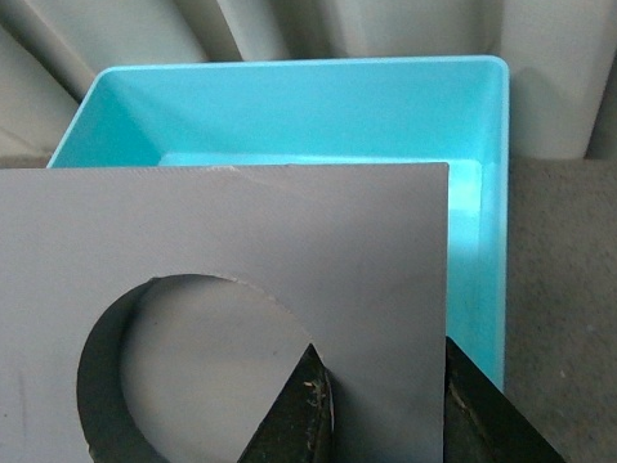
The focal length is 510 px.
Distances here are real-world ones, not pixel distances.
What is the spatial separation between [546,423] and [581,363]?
0.151 ft

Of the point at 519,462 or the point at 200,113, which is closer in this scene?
the point at 519,462

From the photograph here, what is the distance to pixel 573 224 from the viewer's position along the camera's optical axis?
0.369m

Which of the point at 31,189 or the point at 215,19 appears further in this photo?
the point at 215,19

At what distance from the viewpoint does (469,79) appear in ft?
1.147

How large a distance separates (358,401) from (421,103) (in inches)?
12.81

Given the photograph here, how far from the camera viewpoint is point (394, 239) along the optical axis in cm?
8.3

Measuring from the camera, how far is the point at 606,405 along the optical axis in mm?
302

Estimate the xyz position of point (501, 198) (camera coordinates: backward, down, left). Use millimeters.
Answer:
(-280, -18, -107)

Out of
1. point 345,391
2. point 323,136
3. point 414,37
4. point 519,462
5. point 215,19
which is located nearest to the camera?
point 519,462

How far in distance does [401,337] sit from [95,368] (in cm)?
6.0

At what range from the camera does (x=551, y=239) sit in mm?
366

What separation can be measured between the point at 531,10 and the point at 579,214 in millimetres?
152

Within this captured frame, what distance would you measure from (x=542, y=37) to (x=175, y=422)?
323 mm

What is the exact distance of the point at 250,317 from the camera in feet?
0.329

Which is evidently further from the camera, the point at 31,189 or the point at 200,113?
the point at 200,113

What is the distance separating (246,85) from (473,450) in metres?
0.368

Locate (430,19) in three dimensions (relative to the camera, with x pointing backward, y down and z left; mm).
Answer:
(-348, -145, -84)

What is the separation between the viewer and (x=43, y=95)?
1.522ft

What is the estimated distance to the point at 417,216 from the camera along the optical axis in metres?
0.083

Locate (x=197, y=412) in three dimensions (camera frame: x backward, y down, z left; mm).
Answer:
(-105, 37, 23)

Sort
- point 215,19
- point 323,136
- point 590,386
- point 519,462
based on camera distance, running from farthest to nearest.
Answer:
point 323,136 → point 215,19 → point 590,386 → point 519,462

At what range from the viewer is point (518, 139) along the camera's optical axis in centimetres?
40.1
